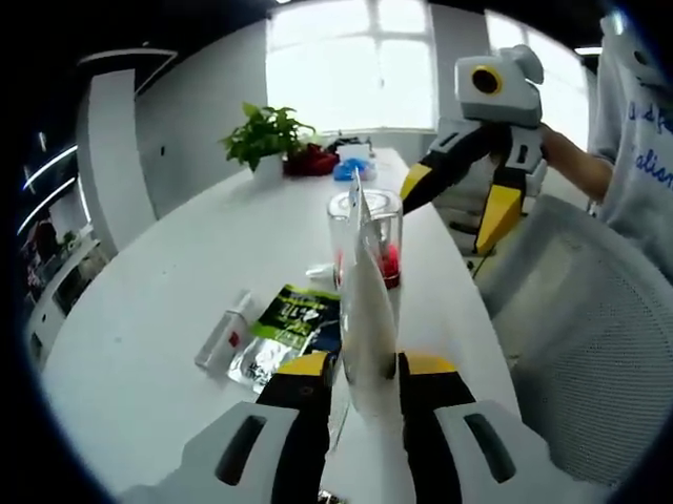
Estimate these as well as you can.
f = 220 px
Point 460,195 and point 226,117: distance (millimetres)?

Roughly 2329 millimetres in a straight line.

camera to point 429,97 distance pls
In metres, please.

Somewhere near 1.677 metres.

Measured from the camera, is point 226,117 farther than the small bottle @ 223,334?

yes

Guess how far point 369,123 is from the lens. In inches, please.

Roughly 73.7 inches.

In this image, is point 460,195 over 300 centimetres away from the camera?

no

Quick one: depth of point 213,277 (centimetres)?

Point 213,277 sits about 33.9 centimetres away.

